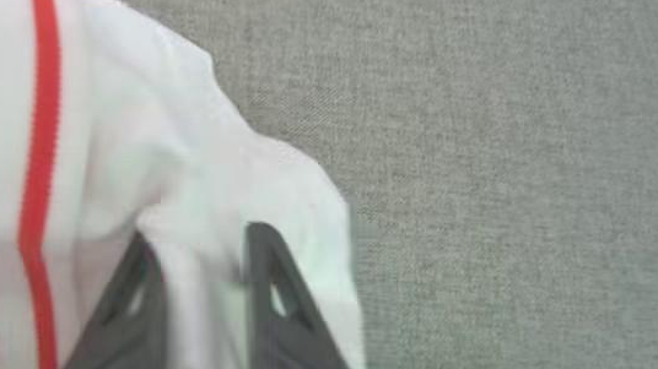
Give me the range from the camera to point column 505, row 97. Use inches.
7.6 in

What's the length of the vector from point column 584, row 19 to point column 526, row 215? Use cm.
7.8 cm

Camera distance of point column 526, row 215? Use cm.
18.0 cm

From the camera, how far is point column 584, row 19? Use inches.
8.5 in

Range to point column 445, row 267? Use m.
0.167 m

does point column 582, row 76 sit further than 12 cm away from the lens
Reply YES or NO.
YES

